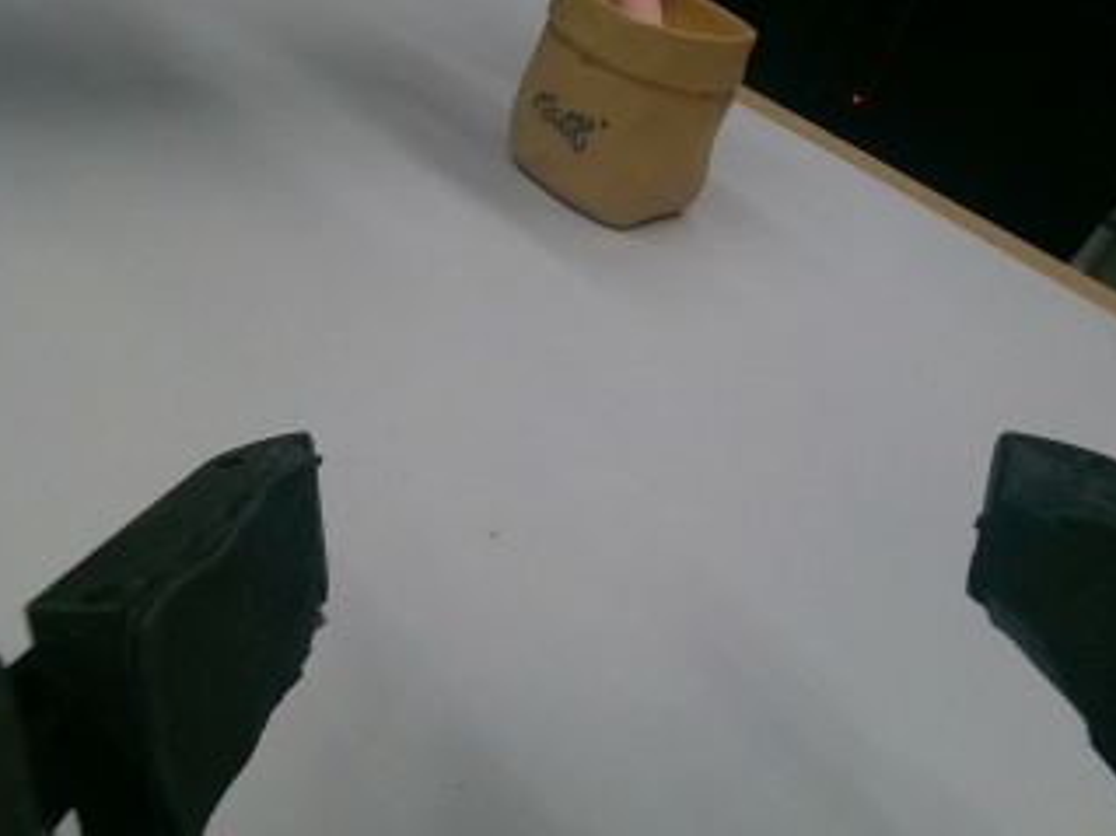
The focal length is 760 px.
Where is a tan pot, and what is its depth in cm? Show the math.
Location: (631, 82)
Edge pixels: (531, 65), (715, 133)
Apparent size = sqrt((715 - 531)**2 + (133 - 65)**2) = 196 px
Actual size ~ 7.6 cm
Depth = focal length * actual size / apparent size = 760 * 7.6 / 196 = 29.5 cm
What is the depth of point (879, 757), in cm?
15.9
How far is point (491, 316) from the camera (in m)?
0.24
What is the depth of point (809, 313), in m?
0.29
